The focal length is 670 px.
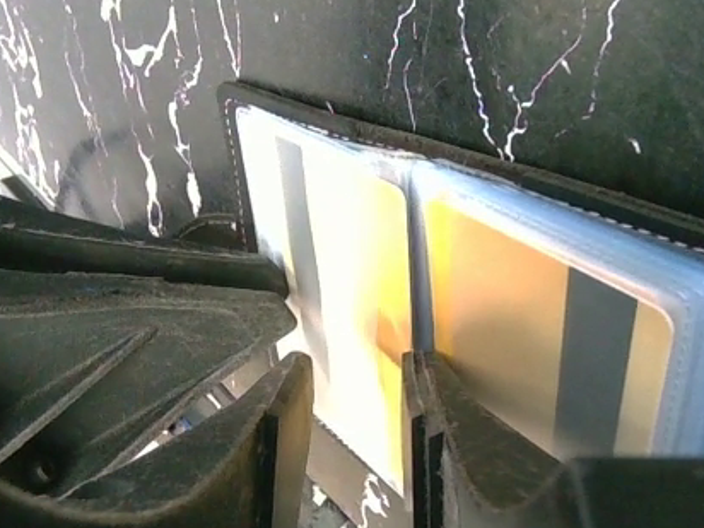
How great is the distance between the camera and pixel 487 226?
0.379 feet

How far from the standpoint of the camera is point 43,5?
10.64 inches

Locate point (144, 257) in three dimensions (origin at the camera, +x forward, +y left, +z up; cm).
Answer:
(17.2, 5.2, 0.2)

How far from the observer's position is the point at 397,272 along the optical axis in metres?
0.15

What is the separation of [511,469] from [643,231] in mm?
43

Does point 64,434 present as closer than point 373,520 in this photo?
Yes

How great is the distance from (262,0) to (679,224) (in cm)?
10.8

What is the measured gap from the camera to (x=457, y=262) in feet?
0.42

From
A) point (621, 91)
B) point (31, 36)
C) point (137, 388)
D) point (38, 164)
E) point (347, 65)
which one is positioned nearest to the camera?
point (621, 91)

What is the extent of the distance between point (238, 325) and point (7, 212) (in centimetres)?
6.3

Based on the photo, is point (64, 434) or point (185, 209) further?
point (185, 209)

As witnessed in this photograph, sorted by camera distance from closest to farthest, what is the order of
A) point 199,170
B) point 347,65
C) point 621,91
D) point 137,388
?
point 621,91
point 347,65
point 137,388
point 199,170

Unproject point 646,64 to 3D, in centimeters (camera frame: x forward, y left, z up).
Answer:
(9.3, -4.2, 2.8)

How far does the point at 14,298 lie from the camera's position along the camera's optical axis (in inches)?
5.71

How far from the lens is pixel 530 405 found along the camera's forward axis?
12.3 centimetres

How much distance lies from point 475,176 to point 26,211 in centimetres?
11.7

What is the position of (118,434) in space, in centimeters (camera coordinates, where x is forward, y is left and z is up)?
(17.4, 5.9, -4.4)

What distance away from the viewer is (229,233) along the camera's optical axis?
0.21 m

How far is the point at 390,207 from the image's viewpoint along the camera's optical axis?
0.14 meters

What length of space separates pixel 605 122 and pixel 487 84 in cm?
2.3

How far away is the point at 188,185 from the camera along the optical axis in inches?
9.06

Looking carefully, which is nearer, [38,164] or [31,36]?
[31,36]

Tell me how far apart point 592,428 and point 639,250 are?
34 mm
